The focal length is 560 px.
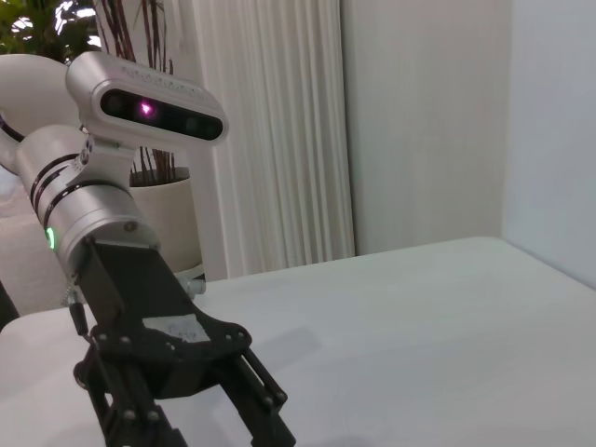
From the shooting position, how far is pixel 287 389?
0.445 meters

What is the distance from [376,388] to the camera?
0.436 meters

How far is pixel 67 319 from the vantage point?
1.976 ft

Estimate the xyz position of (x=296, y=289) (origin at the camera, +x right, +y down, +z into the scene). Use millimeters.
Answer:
(-8, 71, 621)

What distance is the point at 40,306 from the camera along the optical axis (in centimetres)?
244.1

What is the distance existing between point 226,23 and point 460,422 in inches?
53.88

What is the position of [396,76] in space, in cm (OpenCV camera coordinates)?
(20.7, -33.2, 127.0)

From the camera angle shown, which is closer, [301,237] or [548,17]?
[548,17]

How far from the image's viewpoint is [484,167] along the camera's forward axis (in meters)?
0.932

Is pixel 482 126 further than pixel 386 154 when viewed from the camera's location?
No

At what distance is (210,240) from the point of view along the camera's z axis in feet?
5.792

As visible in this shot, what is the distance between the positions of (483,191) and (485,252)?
0.972 feet

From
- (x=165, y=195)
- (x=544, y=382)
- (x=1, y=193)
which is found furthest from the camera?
(x=1, y=193)

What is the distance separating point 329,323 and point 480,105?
0.546 metres

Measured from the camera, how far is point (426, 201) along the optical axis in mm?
1184

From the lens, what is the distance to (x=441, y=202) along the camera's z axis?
1.107 meters

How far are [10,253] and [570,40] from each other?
3.229 metres

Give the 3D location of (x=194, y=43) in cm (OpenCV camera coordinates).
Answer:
(-30.6, -50.7, 158.5)

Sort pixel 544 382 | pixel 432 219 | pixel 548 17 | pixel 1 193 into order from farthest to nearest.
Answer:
pixel 1 193, pixel 432 219, pixel 548 17, pixel 544 382

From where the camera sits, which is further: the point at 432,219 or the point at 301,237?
the point at 301,237

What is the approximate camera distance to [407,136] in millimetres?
1241

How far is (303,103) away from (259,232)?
0.398 m

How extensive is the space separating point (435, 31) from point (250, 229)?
2.710 feet
